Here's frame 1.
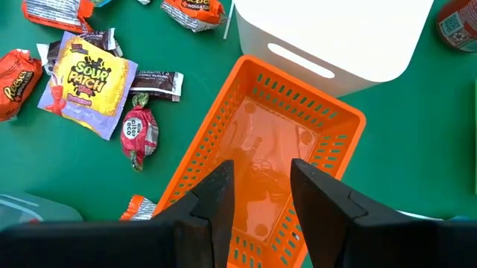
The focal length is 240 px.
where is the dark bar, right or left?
left

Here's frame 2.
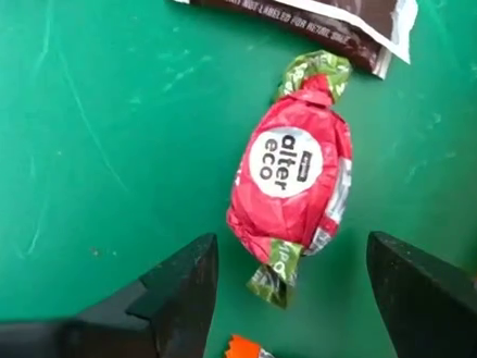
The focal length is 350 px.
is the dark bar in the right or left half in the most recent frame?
right

